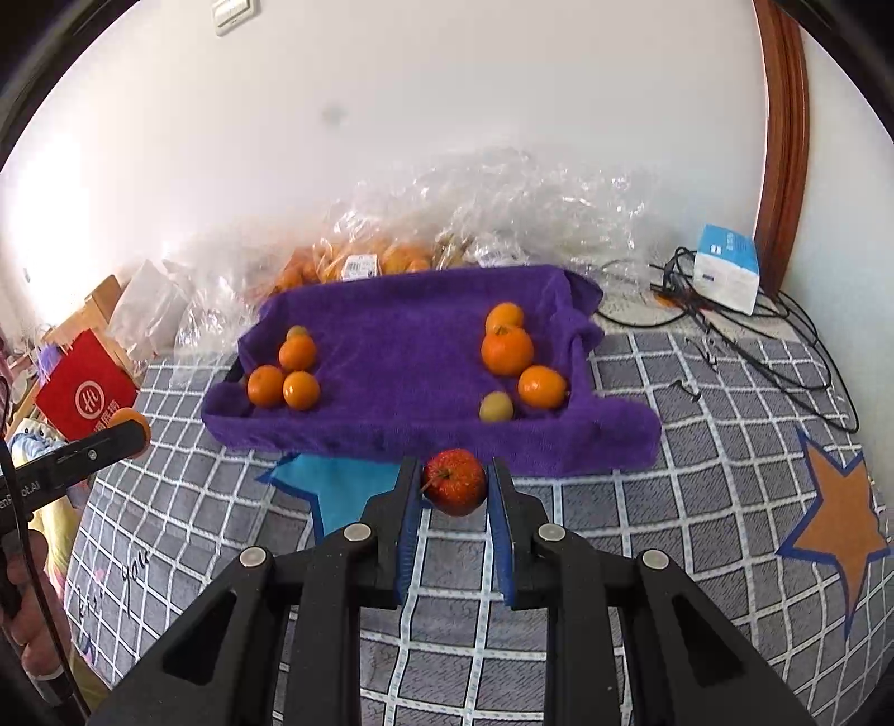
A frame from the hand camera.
The physical width of the red apple at (454, 485) comes out to 21 mm.
Weighing the purple towel at (402, 374) against the red apple at (454, 485) for camera distance, the nearer is the red apple.
